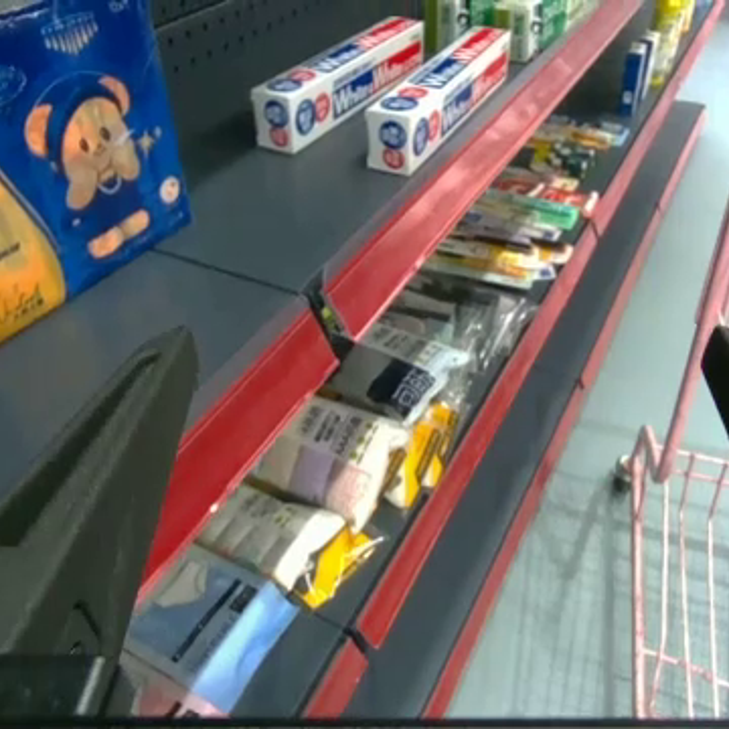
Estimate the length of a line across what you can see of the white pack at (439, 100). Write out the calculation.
True size ~ 5.1 cm
Edge pixels: (414, 75), (461, 122)
Size in pixels = sqrt((461 - 414)**2 + (122 - 75)**2) = 66 px
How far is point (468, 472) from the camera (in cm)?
83.3
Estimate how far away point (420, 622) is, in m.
1.049
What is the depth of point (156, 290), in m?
0.386
